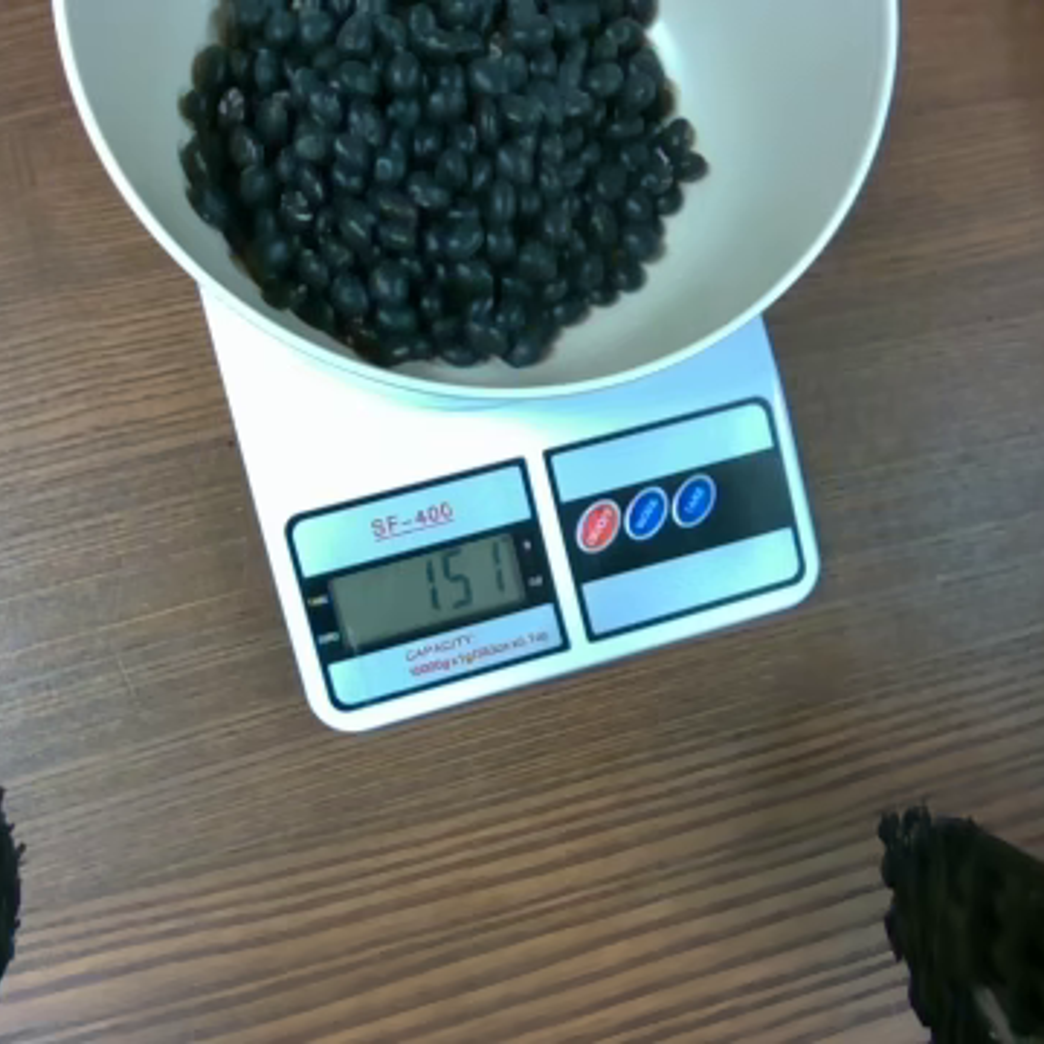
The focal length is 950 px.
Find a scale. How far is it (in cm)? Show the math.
Pixel: (514, 540)
Edges: (262, 521), (782, 388)
Apparent size = sqrt((782 - 262)**2 + (521 - 388)**2) = 537 px
Actual size ~ 15.1 cm
Distance = focal length * actual size / apparent size = 950 * 15.1 / 537 = 26.7 cm
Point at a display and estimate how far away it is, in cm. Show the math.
Pixel: (436, 590)
Edges: (340, 618), (518, 564)
Apparent size = sqrt((518 - 340)**2 + (618 - 564)**2) = 186 px
Actual size ~ 5.1 cm
Distance = focal length * actual size / apparent size = 950 * 5.1 / 186 = 26.0 cm
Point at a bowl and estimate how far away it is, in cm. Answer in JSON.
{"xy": [778, 62], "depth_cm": 22.5}
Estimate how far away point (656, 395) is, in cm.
26.5
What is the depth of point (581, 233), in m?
0.239
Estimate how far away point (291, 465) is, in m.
0.253
